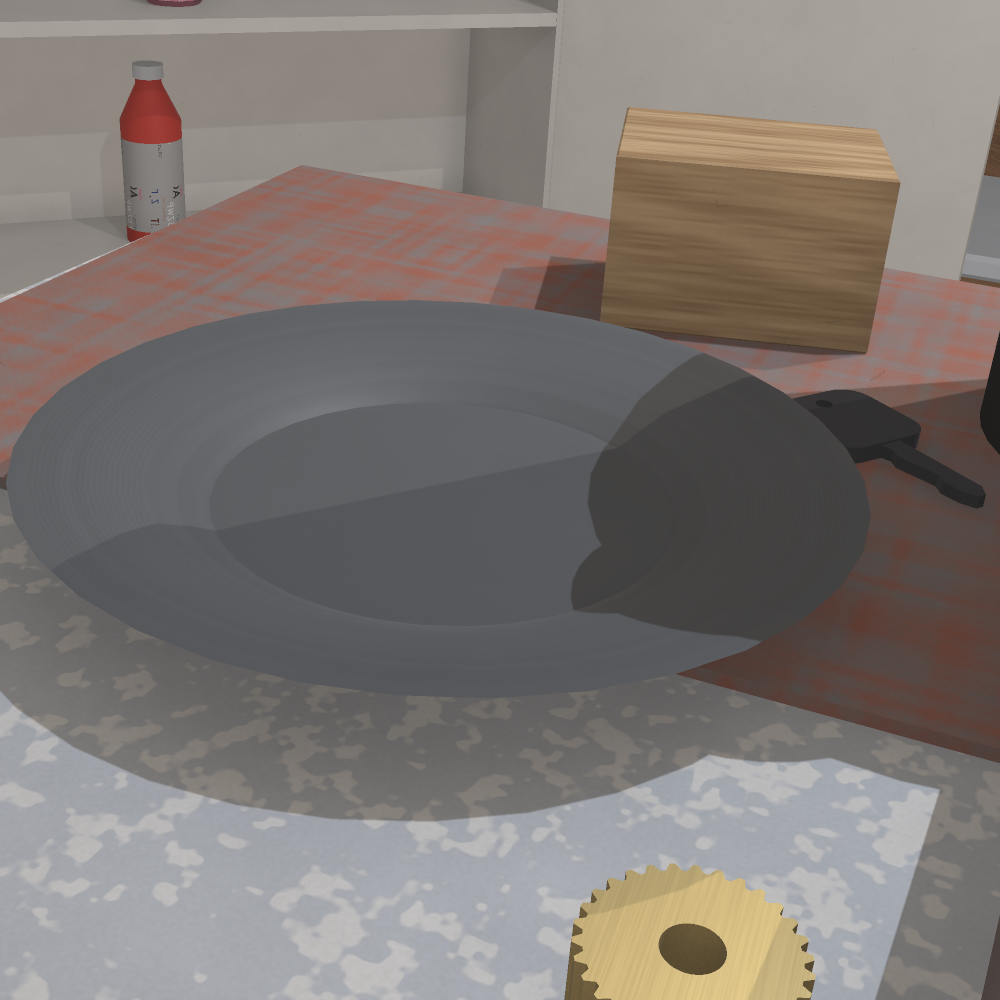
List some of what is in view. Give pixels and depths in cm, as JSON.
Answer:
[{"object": "block", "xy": [748, 229], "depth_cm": 34.3}, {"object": "key", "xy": [886, 440], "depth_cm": 30.0}]

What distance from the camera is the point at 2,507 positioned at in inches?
10.45

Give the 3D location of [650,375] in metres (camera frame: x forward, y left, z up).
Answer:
(0.303, -0.032, 0.027)

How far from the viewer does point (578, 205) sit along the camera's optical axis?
150.8 cm

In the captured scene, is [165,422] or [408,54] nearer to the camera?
[165,422]

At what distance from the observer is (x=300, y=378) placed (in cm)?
29.8

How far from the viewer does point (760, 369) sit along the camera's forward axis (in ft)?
1.12

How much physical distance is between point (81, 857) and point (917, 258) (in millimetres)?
1301

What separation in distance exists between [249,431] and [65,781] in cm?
9.9

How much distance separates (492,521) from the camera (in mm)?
258

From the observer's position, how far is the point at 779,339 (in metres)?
0.35

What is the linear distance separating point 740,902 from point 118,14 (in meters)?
1.27

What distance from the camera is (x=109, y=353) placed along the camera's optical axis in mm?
325

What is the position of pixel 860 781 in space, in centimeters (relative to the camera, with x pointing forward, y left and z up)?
(21.0, -5.3, -4.2)

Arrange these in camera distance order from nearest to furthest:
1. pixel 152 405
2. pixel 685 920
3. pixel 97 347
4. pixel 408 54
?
pixel 685 920
pixel 152 405
pixel 97 347
pixel 408 54

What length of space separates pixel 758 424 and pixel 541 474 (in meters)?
0.04

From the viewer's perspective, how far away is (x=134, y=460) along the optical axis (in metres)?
0.26

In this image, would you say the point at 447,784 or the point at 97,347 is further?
the point at 97,347
